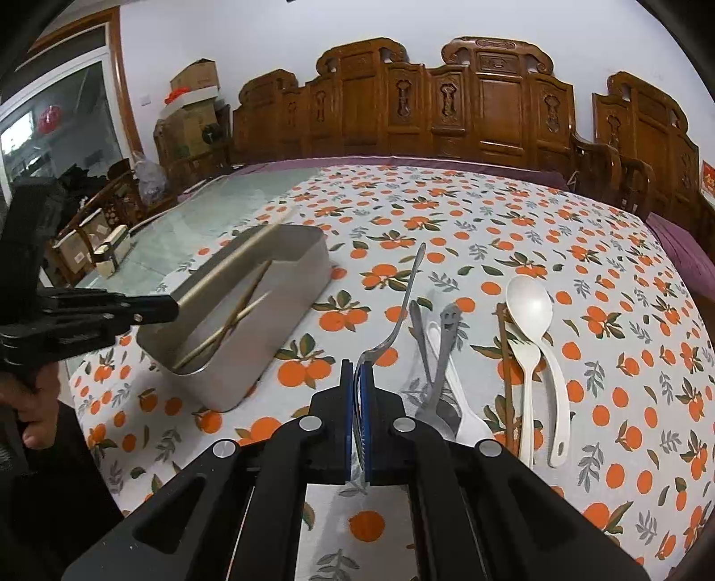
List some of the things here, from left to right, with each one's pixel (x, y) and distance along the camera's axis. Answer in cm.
- clear plastic bag: [152, 179]; 138.4 cm
- cardboard box: [178, 136]; 140.3 cm
- wooden chair: [182, 173]; 145.8 cm
- silver metal spoon: [427, 412]; 17.8 cm
- silver metal spoon: [444, 411]; 17.3 cm
- white plastic spoon: [472, 429]; 14.5 cm
- carved wooden sofa: [491, 101]; 86.4 cm
- wooden chopstick: [511, 445]; 14.5 cm
- white plastic fork: [527, 355]; 17.5 cm
- white plastic ladle: [529, 304]; 21.3 cm

